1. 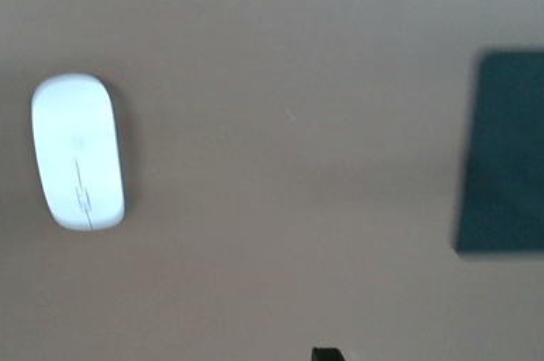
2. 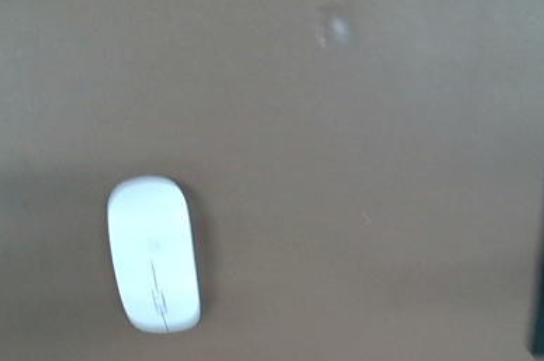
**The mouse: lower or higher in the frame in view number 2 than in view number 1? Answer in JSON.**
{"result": "lower"}

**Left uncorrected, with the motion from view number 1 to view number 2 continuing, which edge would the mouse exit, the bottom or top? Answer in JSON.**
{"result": "bottom"}

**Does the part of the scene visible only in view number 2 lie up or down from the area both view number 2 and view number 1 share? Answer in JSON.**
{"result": "up"}

